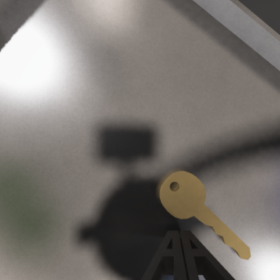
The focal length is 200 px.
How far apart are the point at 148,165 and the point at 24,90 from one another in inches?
2.25

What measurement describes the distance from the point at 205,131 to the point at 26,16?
86 mm

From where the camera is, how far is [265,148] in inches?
3.39

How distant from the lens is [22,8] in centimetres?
8.2

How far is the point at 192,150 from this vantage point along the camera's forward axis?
8.4 cm

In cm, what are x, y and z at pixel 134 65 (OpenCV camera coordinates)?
(-0.2, -3.1, 8.4)

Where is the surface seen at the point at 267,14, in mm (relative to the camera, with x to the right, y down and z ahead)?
(62, -60, 91)

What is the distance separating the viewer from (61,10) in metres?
0.083

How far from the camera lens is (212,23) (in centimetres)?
8.6

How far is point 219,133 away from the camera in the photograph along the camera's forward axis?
85 mm

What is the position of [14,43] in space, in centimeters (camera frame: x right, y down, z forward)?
(-4.9, -3.8, 8.2)

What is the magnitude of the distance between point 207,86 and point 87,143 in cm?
5.7

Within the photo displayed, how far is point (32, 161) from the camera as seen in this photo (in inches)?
3.20

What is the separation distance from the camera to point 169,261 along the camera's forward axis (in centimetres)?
6.8

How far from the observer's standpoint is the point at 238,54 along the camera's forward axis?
0.086 m
